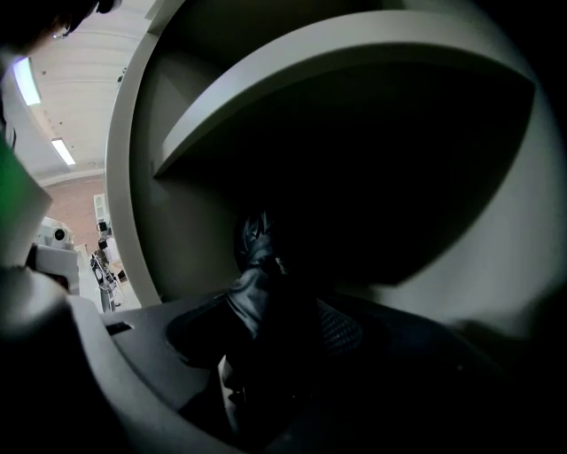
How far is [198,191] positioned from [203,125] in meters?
0.132

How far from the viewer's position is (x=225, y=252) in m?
0.219

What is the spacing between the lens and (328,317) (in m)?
0.071

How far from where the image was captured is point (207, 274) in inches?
7.29

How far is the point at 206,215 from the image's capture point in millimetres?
185

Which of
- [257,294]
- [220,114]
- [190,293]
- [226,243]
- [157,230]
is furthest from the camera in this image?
[226,243]

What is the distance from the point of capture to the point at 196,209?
0.551 feet

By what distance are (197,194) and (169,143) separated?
0.309ft

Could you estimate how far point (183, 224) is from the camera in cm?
15.2

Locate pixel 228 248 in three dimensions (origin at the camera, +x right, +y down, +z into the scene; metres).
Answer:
(-0.092, 0.040, 0.224)

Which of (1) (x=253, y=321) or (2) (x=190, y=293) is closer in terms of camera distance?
(1) (x=253, y=321)

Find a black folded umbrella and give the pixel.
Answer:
[255, 266]

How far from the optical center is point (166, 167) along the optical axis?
0.350ft

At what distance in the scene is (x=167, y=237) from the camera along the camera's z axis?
132mm

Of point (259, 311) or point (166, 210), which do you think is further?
point (166, 210)

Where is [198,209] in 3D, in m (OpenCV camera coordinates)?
(-0.116, -0.023, 0.170)

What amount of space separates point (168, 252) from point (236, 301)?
12.1cm

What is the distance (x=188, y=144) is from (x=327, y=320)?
15.1 cm
